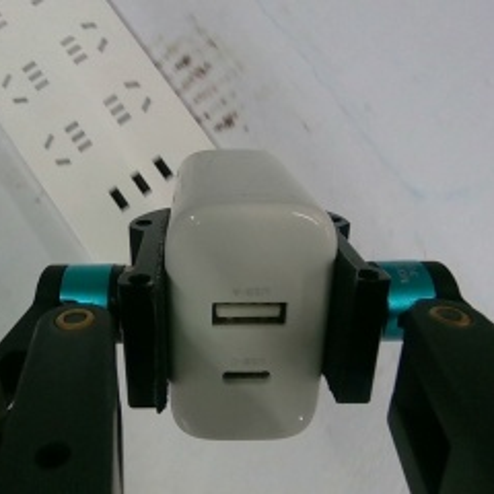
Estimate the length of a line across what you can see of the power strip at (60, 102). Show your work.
Actual span ≈ 8.4 cm
Edges: (10, 138), (139, 48)
Apparent span = sqrt((139 - 10)^2 + (138 - 48)^2) = 157 px
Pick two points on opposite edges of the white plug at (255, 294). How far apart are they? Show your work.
Actual span ≈ 3.1 cm
Edges: (169, 294), (326, 294)
Apparent span = 326 - 169 = 157 px
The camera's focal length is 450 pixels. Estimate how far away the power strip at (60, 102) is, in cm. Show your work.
Depth = focal length * actual span / apparent span = 450 * 8.4 / 157 = 24.1 cm
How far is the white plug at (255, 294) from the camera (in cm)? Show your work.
Depth = focal length * actual span / apparent span = 450 * 3.1 / 157 = 8.9 cm
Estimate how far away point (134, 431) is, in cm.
25.0
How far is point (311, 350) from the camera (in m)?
0.091
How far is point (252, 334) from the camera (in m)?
0.089
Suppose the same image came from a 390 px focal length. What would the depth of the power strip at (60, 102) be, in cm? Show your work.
Depth = focal length * actual span / apparent span = 390 * 8.4 / 157 = 20.9 cm
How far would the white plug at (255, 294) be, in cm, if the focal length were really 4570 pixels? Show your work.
Depth = focal length * actual span / apparent span = 4570 * 3.1 / 157 = 90.2 cm
